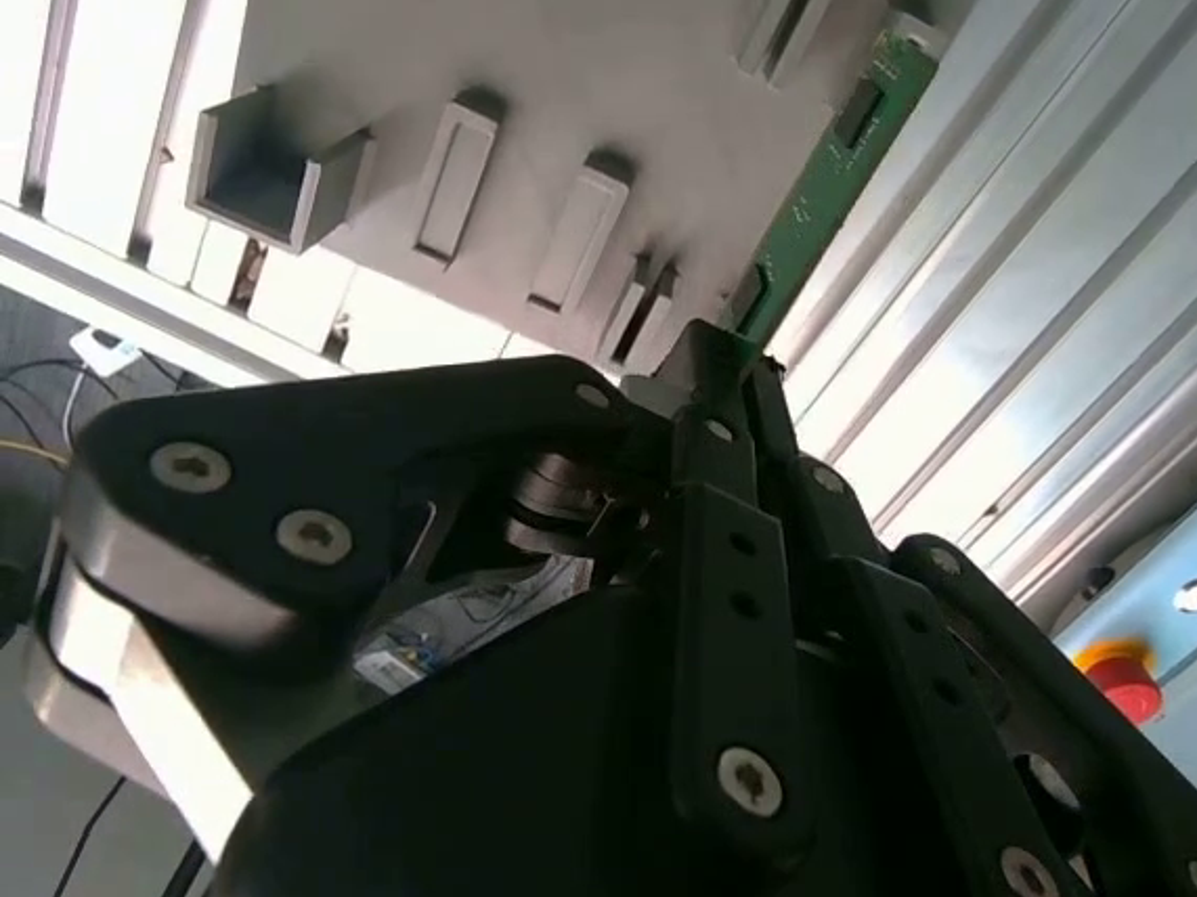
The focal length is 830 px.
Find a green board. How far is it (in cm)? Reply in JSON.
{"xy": [812, 189], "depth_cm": 16.3}
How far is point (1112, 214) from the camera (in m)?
0.293
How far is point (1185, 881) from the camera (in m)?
0.081
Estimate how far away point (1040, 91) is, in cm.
27.3
